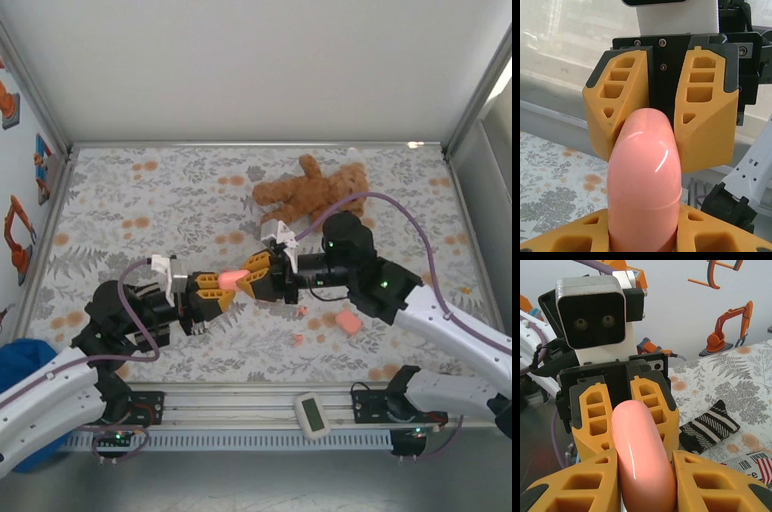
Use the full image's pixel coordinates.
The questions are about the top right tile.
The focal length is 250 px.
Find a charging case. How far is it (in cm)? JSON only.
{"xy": [646, 184], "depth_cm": 6.1}
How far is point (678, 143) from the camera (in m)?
0.09
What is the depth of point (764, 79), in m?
0.26
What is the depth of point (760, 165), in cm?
42.6
